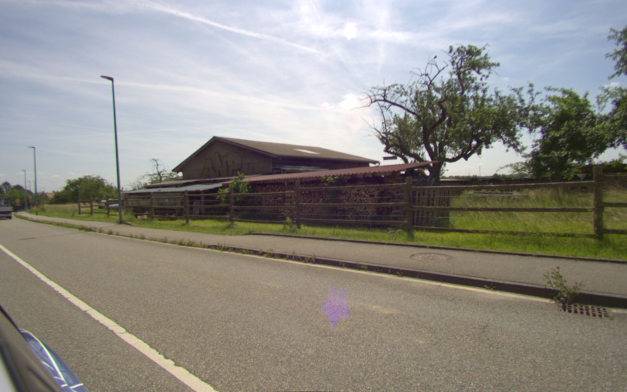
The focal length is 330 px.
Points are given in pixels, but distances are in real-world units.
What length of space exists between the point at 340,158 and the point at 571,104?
713 inches

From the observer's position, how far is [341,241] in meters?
8.49

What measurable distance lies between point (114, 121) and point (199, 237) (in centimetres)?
1113

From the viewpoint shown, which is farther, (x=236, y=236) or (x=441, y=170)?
(x=441, y=170)

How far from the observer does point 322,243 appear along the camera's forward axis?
8491 mm

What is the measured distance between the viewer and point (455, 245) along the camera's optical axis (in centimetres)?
697

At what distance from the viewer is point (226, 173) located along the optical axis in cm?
2982

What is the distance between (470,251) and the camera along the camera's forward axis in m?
6.43

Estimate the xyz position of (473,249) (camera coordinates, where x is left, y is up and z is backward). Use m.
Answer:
(-3.33, -1.06, -6.60)

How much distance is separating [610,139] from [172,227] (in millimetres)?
18199

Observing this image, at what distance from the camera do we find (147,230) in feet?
50.9

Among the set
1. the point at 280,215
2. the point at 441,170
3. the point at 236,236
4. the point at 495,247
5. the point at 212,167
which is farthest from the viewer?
the point at 212,167

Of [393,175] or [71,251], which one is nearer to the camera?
[71,251]

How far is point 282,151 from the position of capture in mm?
27735

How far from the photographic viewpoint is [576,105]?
552 inches

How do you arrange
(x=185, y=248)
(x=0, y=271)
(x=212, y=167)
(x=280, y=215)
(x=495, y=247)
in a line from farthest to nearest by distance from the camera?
(x=212, y=167) > (x=280, y=215) > (x=185, y=248) > (x=0, y=271) > (x=495, y=247)

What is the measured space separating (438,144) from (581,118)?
778 cm

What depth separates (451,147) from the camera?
16.5m

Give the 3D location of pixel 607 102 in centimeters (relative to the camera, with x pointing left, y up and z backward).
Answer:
(-1196, 358, -1302)

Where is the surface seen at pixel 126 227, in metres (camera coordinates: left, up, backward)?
(9.66, -1.71, -17.33)

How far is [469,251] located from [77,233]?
17528 mm

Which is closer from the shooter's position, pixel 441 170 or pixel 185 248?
pixel 185 248

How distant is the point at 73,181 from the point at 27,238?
249ft
